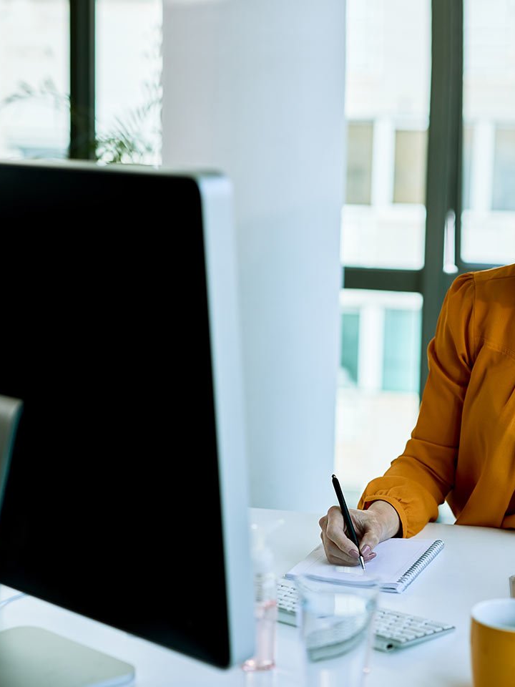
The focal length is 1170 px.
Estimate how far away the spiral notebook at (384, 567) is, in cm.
160.4
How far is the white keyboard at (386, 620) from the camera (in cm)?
138.1
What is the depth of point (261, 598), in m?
1.239
